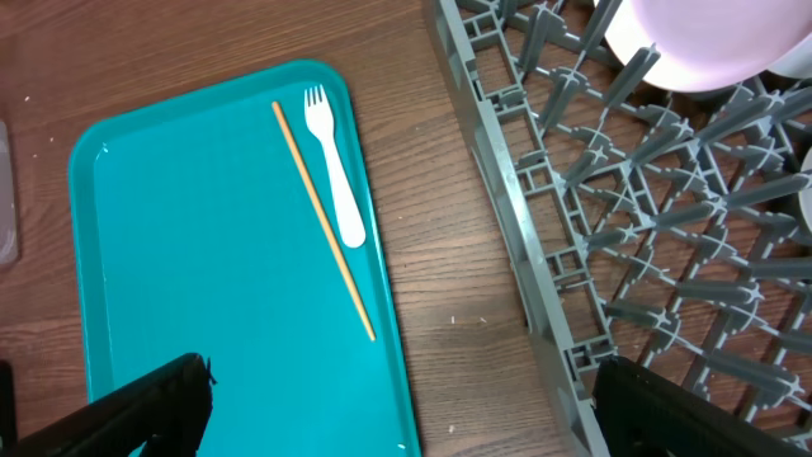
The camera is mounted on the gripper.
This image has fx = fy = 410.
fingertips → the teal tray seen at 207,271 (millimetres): 350
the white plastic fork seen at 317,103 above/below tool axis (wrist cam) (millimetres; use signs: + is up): 17
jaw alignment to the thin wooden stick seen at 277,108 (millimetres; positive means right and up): [-123, 11]
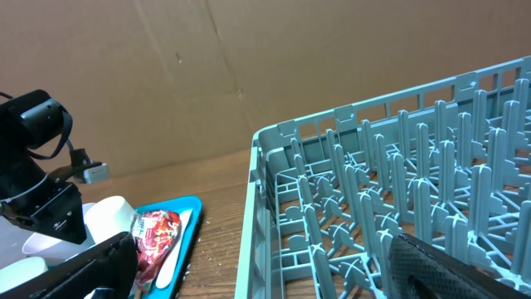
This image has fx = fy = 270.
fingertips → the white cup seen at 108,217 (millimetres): 360
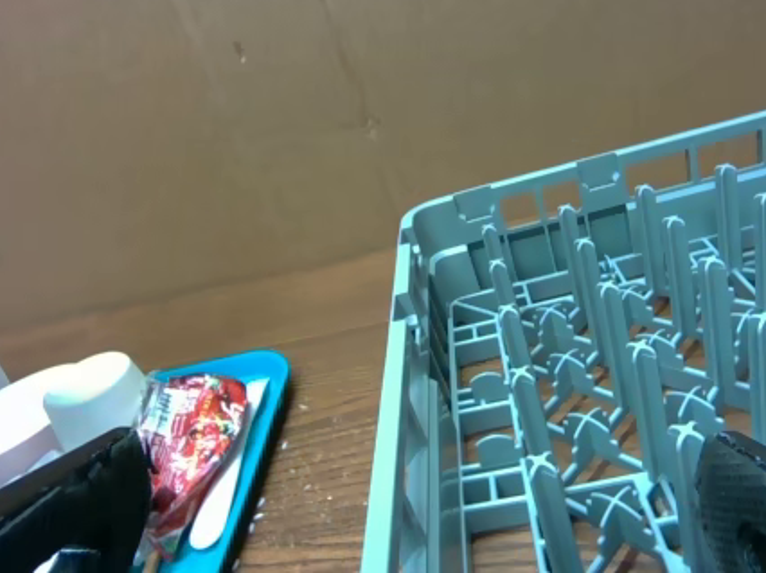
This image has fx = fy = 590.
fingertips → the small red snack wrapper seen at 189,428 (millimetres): 340
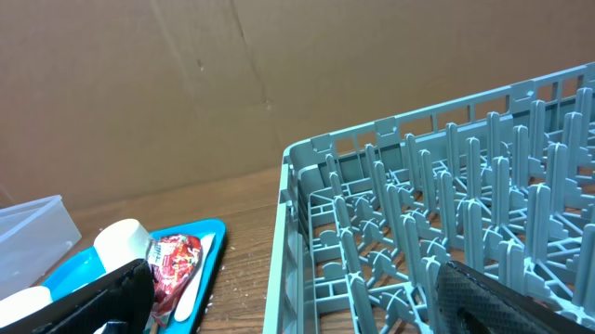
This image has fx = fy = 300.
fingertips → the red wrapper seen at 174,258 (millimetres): 342
